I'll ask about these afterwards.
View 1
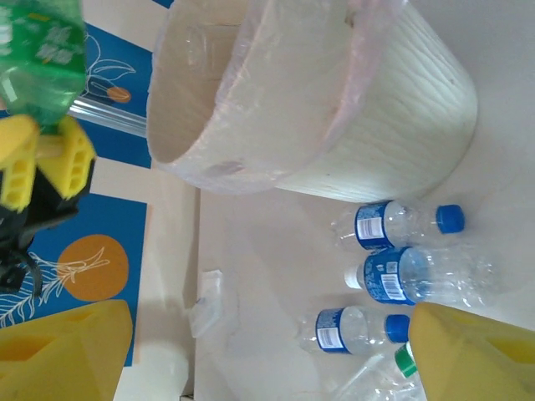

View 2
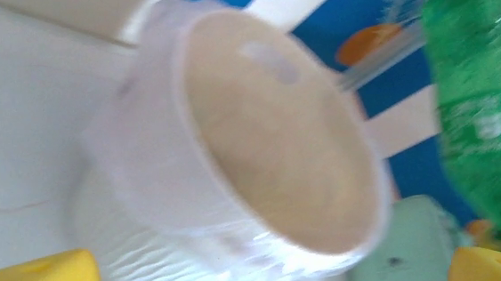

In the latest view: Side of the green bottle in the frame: right.
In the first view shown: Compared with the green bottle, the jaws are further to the right in the image.
